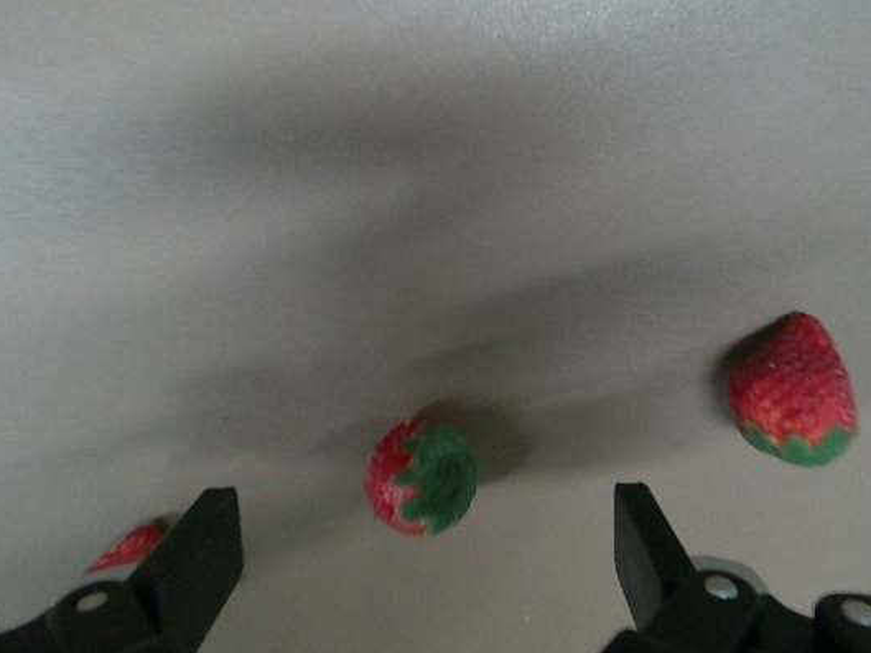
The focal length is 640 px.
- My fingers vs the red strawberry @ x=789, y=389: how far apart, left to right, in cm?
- right by 9.2 cm
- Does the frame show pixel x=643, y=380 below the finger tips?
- no
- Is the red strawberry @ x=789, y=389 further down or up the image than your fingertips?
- up
